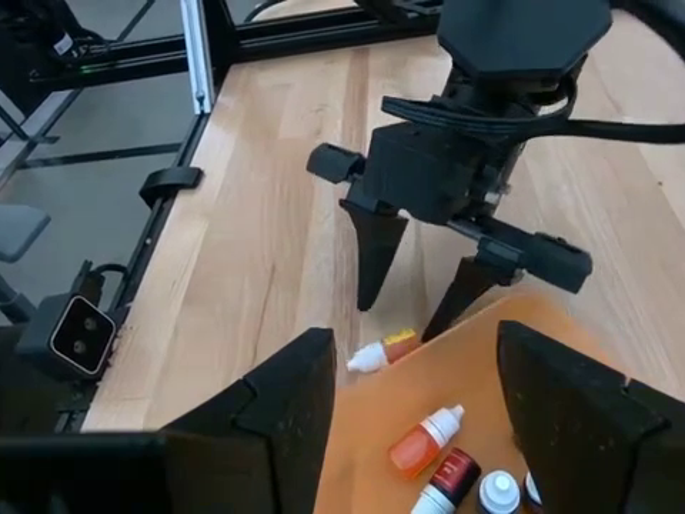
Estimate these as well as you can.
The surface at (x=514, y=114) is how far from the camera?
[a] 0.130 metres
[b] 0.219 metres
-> b
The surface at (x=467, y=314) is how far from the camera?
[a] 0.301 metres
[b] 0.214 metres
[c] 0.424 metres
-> a
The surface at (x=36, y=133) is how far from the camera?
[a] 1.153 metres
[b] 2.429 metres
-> b
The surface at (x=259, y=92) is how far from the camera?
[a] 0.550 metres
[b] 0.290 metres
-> a
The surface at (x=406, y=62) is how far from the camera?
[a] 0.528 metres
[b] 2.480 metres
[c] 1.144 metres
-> a
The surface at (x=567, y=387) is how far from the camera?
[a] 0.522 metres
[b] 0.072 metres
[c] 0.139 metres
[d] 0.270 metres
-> b
